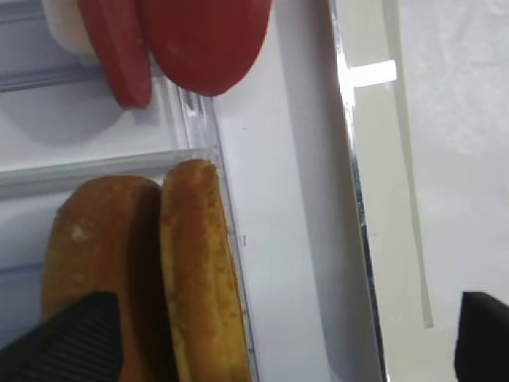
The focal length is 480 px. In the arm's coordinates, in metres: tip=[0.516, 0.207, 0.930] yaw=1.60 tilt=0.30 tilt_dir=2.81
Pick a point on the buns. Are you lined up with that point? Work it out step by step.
Buns: pixel (203, 317)
Spot straight below the gripper: (262, 250)
Offset right in the image ≈ -0.022 m
Offset up in the image ≈ 0.004 m
Image right, in the arm's axes = (cos(yaw), sin(yaw)) = (cos(1.60), sin(1.60)) = (-0.029, 1.000)
Image up, in the arm's axes = (-sin(yaw), cos(yaw)) = (-1.000, -0.029)
Move = offset right × image right + offset up × image up = -0.022 × (-0.029, 1.000) + 0.004 × (-1.000, -0.029) = (-0.003, -0.022) m
New position = tip + move = (0.516, 0.207) + (-0.003, -0.022) = (0.513, 0.185) m
Distance to move = √((-0.003)² + (-0.022)²) = 0.022 m
Lined up (within 0.02 m)? 0.022 ≥ 0.02, so no
